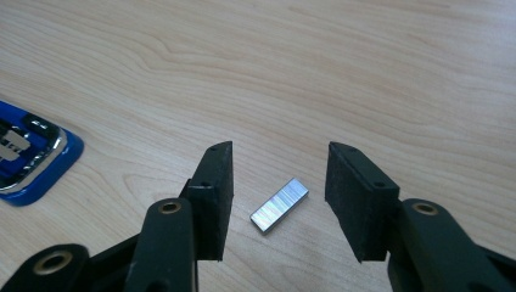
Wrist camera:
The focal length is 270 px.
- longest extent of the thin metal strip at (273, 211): 35 millimetres
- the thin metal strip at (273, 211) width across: 12 millimetres
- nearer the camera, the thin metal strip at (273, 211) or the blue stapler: the thin metal strip
